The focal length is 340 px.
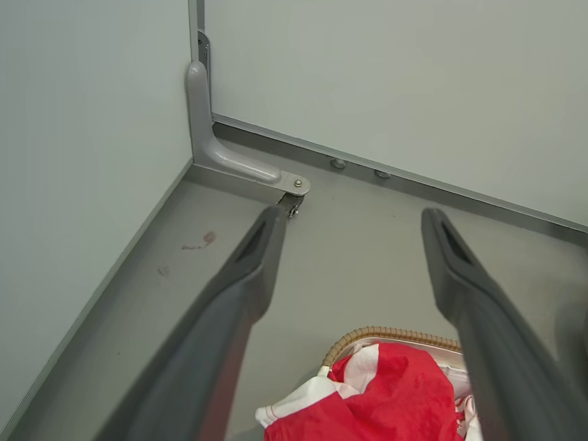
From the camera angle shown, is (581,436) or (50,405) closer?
(581,436)

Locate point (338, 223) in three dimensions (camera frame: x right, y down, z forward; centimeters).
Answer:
(8.9, 0.7, 67.7)

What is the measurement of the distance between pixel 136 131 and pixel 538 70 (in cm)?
58.6

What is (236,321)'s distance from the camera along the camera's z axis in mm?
78

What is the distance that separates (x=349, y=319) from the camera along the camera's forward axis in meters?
0.560

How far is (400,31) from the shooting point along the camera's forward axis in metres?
0.486

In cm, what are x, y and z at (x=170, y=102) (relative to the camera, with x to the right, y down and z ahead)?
(-16.2, -15.8, 47.0)

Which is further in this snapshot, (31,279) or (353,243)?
(353,243)

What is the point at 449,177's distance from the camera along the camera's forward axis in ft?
2.202

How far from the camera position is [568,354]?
1.856 ft

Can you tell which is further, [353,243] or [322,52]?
[353,243]

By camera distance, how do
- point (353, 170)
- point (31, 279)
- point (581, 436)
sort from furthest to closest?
point (353, 170)
point (31, 279)
point (581, 436)

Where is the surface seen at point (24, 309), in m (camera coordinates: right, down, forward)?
(-0.240, 0.080, 0.335)

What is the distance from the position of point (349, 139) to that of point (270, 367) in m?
0.426

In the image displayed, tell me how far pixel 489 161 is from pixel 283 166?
42.7 cm

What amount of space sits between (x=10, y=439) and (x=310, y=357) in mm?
358

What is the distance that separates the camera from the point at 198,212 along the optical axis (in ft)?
2.116

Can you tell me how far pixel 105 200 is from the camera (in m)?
0.406

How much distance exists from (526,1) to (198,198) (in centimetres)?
61.7

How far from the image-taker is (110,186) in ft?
1.325

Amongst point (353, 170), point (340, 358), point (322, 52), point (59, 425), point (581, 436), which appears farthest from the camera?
point (353, 170)

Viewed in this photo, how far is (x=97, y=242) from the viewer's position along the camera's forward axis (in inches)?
16.33

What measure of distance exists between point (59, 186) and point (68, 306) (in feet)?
0.488
